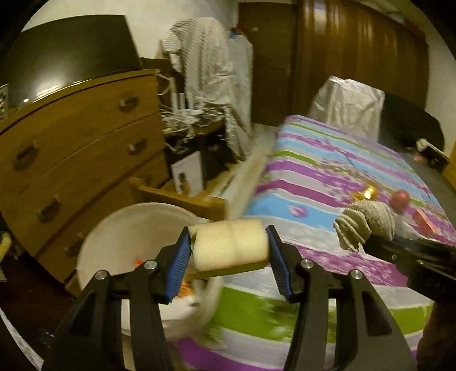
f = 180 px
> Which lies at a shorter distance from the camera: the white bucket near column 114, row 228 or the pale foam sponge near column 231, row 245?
pale foam sponge
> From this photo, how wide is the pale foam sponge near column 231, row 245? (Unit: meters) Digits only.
0.047
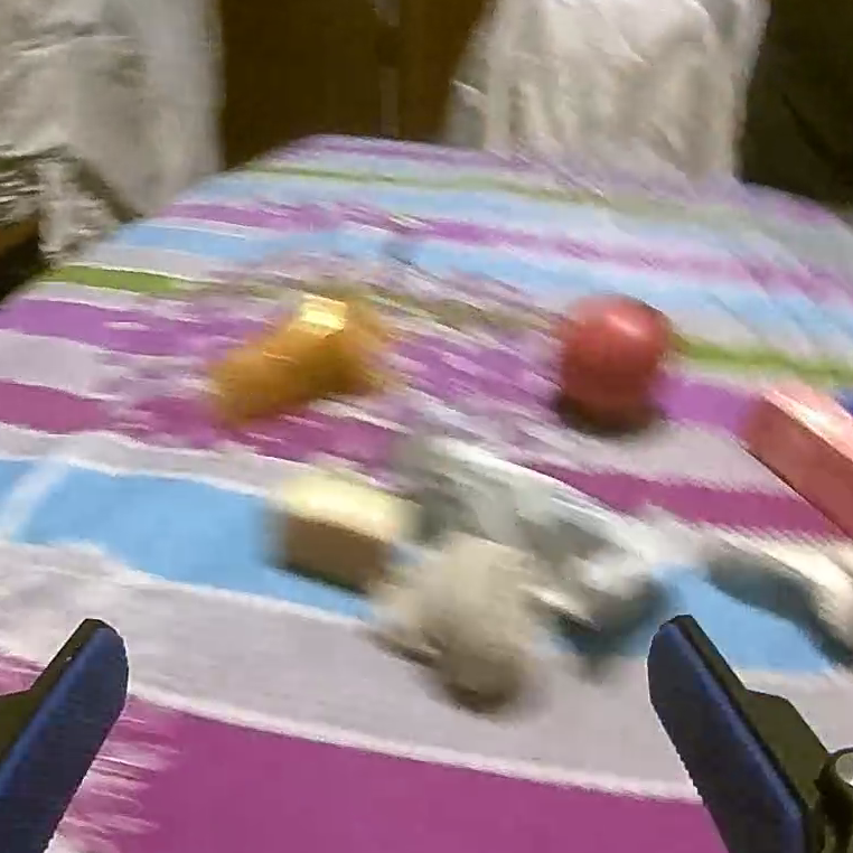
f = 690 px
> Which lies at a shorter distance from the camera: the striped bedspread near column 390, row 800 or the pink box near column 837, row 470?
striped bedspread
